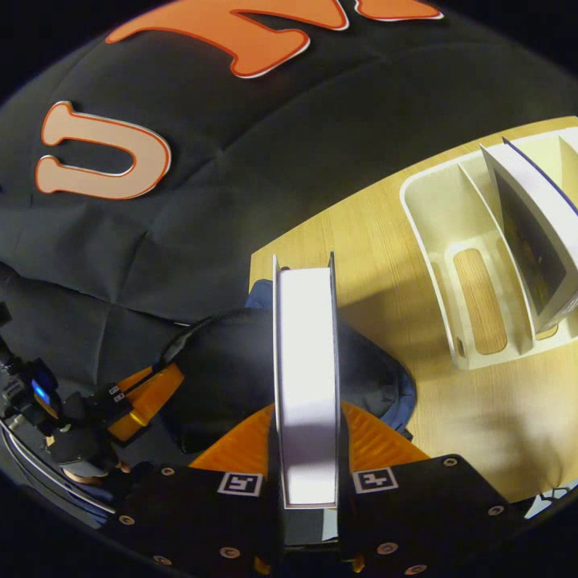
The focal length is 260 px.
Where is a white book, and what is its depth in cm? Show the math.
Pixel: (305, 286)
Opposite edges: (275, 383), (338, 381)
Span in pixels = √((338 - 275)² + (383 - 381)²) = 63 px
Actual span ≈ 3.0 cm
Depth = focal length × actual span / span in pixels = 260 × 3.0 / 63 = 12.4 cm
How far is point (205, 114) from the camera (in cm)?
29.0
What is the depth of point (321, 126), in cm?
35.4
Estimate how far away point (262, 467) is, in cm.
7.7
